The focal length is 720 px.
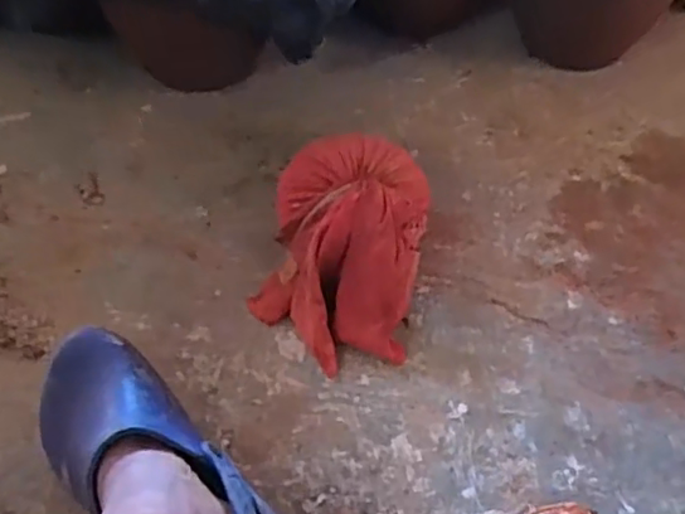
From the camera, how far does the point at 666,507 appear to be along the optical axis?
0.611 meters

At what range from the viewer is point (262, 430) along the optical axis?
64.5 cm

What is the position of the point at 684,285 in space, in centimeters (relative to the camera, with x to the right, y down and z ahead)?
(37.0, 3.1, 78.4)

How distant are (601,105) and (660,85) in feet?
0.360

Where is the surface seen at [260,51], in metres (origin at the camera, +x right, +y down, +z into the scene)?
(-0.115, -0.286, 1.007)

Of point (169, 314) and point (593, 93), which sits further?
point (593, 93)

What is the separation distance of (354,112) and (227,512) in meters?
0.591

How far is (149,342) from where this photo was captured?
0.698 m

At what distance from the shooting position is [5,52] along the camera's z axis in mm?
1005

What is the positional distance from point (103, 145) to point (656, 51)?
835mm

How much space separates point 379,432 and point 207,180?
38.1cm

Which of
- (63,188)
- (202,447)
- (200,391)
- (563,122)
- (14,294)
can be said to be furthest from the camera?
(563,122)

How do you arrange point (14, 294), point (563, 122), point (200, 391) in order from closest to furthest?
point (200, 391), point (14, 294), point (563, 122)

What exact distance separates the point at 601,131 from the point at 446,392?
1.566 feet

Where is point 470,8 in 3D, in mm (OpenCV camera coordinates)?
(209, -406, 1183)

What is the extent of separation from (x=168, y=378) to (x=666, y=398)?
1.544ft

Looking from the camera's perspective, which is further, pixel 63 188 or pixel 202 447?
pixel 63 188

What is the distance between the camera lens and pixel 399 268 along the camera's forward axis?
2.299 ft

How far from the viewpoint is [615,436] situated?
0.656 meters

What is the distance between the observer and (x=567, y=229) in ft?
2.729

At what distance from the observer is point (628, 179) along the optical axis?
89.4 centimetres

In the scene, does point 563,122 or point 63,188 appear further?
point 563,122

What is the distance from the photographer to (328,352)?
68.8 centimetres
